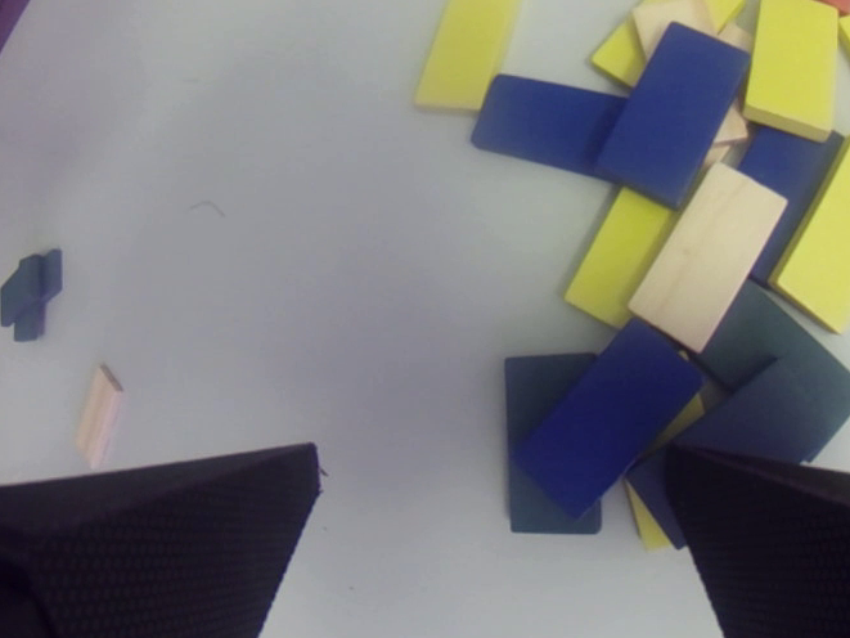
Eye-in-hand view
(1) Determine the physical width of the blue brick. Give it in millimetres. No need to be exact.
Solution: 21 millimeters
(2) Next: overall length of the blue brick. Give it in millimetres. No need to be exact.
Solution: 43 millimeters
